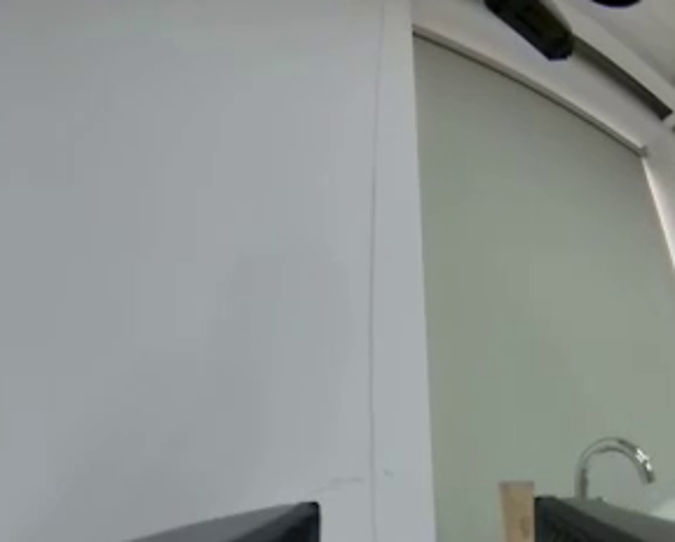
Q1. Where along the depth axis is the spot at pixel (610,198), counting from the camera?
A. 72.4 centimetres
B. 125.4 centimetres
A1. B.

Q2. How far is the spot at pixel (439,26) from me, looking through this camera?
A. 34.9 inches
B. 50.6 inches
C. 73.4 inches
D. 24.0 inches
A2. B.

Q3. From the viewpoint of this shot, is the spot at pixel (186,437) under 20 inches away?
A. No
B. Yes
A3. B.

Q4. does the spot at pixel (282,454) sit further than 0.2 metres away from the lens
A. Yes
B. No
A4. A.

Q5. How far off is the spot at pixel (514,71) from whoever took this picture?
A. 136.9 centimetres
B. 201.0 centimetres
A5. A.

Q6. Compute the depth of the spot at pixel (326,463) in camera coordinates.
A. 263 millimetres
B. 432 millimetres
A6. B.

